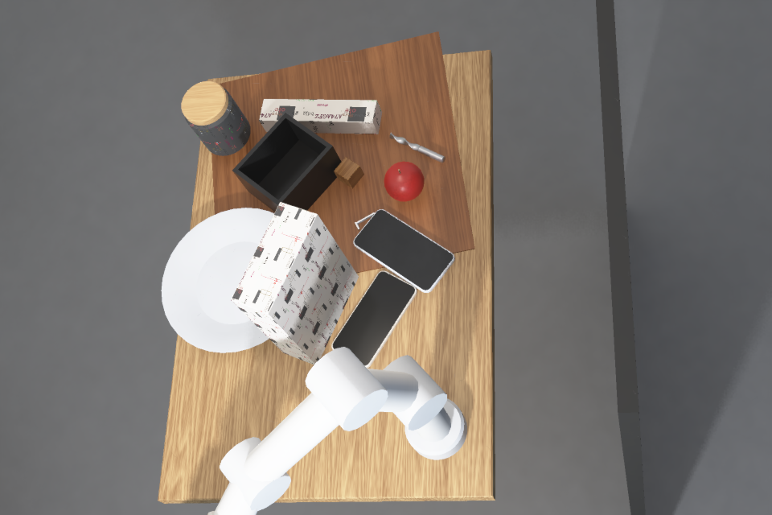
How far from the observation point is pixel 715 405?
211.0 cm

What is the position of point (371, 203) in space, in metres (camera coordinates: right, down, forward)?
(-0.023, -0.087, 1.714)

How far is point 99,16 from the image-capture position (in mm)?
2898

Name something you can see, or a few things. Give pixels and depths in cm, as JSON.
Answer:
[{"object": "block", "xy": [349, 172], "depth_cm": 171.0}, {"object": "jar", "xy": [215, 118], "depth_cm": 171.8}]

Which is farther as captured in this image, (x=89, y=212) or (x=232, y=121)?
(x=89, y=212)

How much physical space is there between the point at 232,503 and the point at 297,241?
358mm

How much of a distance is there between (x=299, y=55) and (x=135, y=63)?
456 mm

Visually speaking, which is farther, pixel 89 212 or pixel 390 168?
pixel 89 212

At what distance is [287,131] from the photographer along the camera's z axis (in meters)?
1.75

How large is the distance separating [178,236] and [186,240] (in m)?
0.83

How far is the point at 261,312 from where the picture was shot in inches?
56.28

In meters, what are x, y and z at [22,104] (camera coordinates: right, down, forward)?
(-0.969, -0.408, 2.836)

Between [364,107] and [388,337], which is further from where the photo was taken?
[364,107]

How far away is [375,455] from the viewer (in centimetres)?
154.8

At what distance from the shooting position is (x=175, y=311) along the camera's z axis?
5.571 ft

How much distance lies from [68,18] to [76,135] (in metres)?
0.39

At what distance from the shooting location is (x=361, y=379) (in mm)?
1199

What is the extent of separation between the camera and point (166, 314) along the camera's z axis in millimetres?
1695
